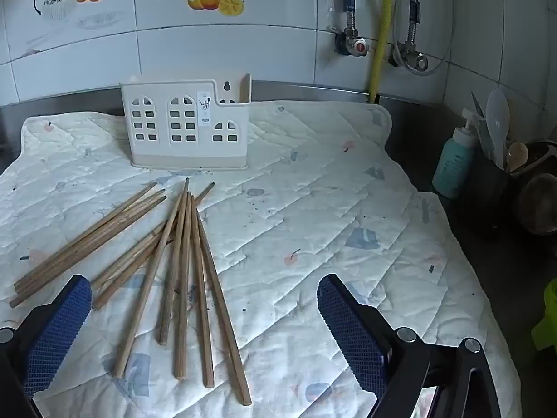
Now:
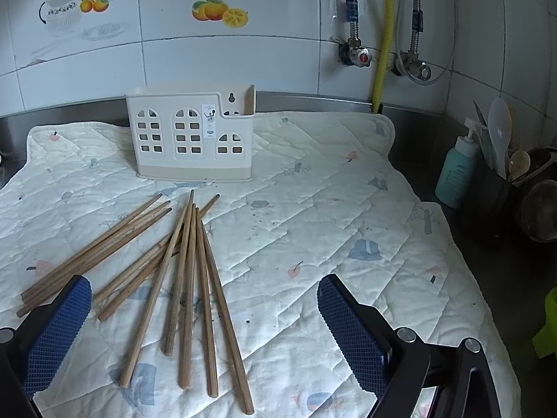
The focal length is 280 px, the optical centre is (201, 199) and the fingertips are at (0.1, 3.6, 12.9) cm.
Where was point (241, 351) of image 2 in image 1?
[237, 340]
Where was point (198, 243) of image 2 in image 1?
[193, 231]
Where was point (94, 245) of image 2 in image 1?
[87, 233]
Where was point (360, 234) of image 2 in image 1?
[357, 223]
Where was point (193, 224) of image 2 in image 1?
[188, 212]
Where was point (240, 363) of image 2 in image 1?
[236, 353]
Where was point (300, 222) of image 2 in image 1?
[297, 210]
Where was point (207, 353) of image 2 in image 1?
[202, 342]
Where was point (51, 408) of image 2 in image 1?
[43, 400]
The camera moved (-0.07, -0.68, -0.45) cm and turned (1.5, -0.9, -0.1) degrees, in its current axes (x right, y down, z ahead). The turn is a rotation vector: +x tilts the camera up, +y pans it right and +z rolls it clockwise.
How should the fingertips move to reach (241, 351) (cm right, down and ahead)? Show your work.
In image 1: (237, 340)
Lens distortion: too large to triangulate
Estimated depth ≈ 20.7 cm
Right of the camera ≈ 3.3 cm
Down from the camera ≈ 12.7 cm
Offset = (right, down, depth) - fingertips = (3.3, 12.7, 20.7) - (0.1, 3.6, 12.9) = (3.2, 9.1, 7.8) cm
Between the fingers? no
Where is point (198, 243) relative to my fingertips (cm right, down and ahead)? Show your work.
In image 1: (193, 231)
Lens distortion: small
With the camera's turn undone = (193, 231) rotated by (-1.5, 0.9, 0.1) degrees = (197, 238)
Parallax in y = 238 - 243 = -5 px, too small to triangulate
Estimated depth ≈ 31.1 cm
Right of the camera = (x - centre x) × depth / focal length = (198 - 201) × 31.1 / 280 = -0.3 cm
Down from the camera = (y - centre y) × depth / focal length = (243 - 199) × 31.1 / 280 = 4.9 cm
Offset = (right, down, depth) - fingertips = (-0.3, 4.9, 31.1) - (0.1, 3.6, 12.9) = (-0.4, 1.3, 18.2) cm
Between the fingers? no
